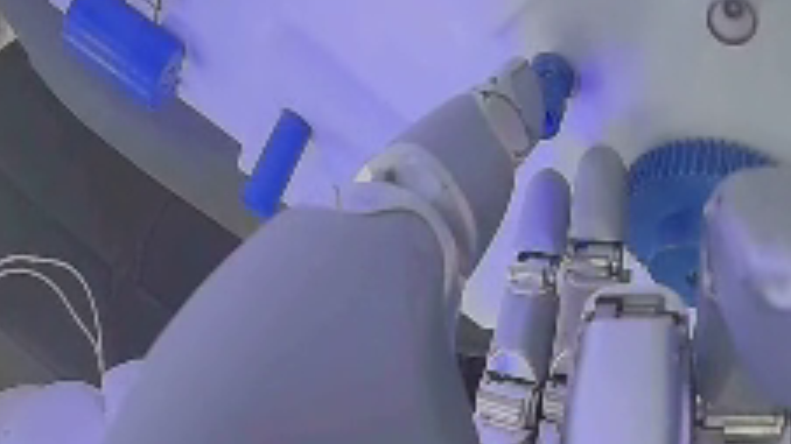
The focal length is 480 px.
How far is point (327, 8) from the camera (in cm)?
14.4
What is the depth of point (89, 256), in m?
1.131
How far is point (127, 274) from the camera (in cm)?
117.4
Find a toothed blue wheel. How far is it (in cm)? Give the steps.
Location: (673, 187)
Edge pixels: (645, 262), (715, 141)
Span in pixels = √((715 - 645)² + (262 - 141)²) = 140 px
True span ≈ 3.5 cm
Distance from the camera = focal length × true span / span in pixels = 480 × 3.5 / 140 = 12.0 cm
